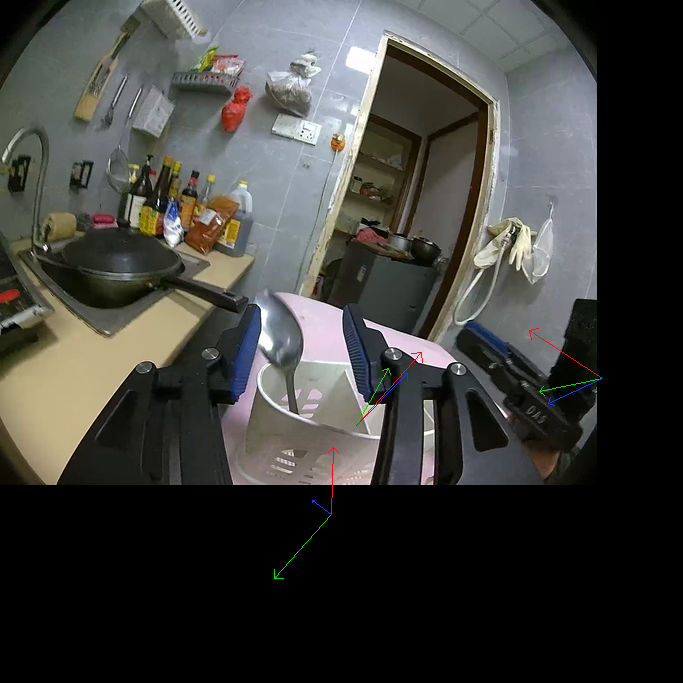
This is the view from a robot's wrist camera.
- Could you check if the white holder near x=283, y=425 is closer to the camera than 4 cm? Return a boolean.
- false
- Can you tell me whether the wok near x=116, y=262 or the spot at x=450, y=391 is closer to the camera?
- the spot at x=450, y=391
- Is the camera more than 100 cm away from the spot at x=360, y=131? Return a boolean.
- false
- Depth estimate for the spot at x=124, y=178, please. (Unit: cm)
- about 58.3 cm
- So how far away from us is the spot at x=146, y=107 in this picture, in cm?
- about 52.5 cm
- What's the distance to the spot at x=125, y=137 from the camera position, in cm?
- about 52.3 cm
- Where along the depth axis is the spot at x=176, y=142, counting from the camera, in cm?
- about 75.0 cm
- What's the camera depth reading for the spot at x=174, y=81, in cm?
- about 60.5 cm
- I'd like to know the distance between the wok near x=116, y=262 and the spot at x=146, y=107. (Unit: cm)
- about 57.0 cm
